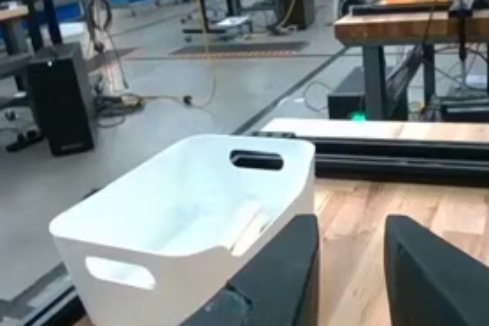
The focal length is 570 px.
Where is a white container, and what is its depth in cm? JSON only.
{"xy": [186, 232], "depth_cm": 52.7}
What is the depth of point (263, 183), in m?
0.53
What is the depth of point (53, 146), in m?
3.44
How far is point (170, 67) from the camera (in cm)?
509.9
